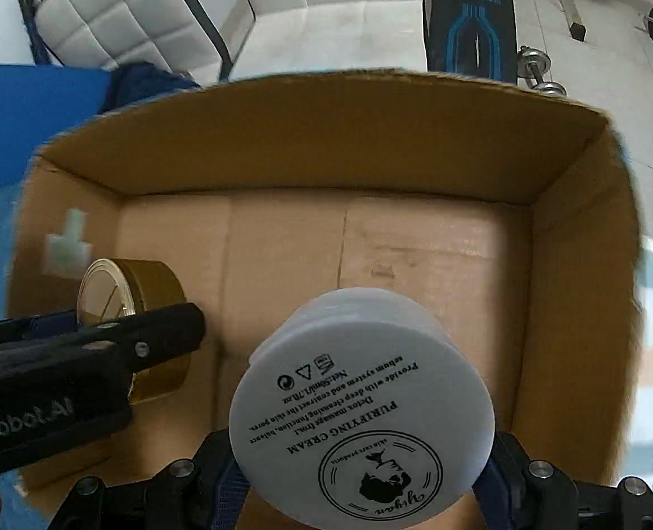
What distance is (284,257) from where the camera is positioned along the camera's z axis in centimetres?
22.5

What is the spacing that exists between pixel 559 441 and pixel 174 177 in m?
0.28

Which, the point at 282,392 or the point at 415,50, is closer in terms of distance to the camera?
the point at 282,392

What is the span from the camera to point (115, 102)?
2.026 ft

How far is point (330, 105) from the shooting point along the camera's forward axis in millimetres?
139

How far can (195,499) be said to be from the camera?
0.06 metres

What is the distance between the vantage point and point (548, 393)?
0.452ft

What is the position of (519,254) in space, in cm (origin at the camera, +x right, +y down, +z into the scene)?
(11.8, -0.9, 19.0)

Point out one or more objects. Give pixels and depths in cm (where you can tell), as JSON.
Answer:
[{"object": "blue-black exercise bench", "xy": [476, 1]}, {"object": "white cream jar", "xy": [363, 412], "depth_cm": 7.3}, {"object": "gold tin", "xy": [133, 288]}]

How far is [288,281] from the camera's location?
0.22m

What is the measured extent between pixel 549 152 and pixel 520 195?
53 mm

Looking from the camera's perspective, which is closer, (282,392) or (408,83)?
(282,392)

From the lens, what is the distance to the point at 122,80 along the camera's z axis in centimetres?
61.8

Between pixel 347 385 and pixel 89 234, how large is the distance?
0.26m

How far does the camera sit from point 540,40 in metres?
0.96

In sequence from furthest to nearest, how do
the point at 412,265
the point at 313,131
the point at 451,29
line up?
1. the point at 451,29
2. the point at 412,265
3. the point at 313,131

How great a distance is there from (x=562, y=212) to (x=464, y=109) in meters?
0.07

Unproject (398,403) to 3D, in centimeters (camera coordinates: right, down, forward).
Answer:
(1.6, 3.1, 7.2)
